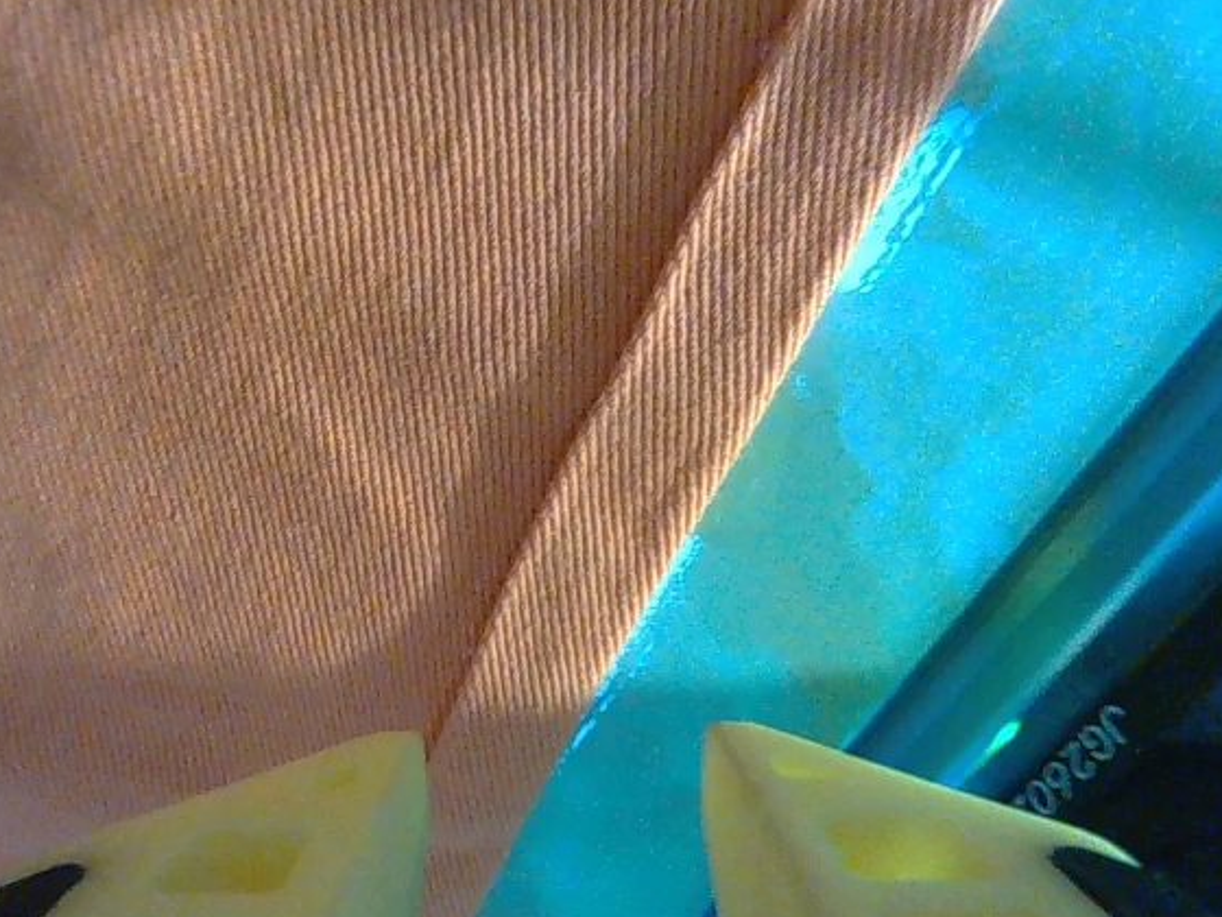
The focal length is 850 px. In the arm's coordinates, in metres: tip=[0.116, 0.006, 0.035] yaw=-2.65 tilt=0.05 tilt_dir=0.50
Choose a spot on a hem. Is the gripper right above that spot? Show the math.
Hem: pixel (655, 479)
Where the gripper would land: (575, 626)
Offset right in the picture ≈ 0.010 m
Offset up in the picture ≈ 0.022 m
Picture right, in the arm's axes = (cos(yaw), sin(yaw)) = (cos(-2.65), sin(-2.65)) = (-0.882, -0.472)
Picture up, in the arm's axes = (-sin(yaw), cos(yaw)) = (0.472, -0.882)
Move = offset right * picture right + offset up * picture up = 0.010 * (-0.882, -0.472) + 0.022 * (0.472, -0.882) = (0.002, -0.024) m
New position = tip + move = (0.116, 0.006) + (0.002, -0.024) = (0.118, -0.018) m
Distance to move = sqrt(0.002^2 + (-0.024)^2) = 0.024 m
Lined up (within 0.02 m)? 0.024 >= 0.02, so no
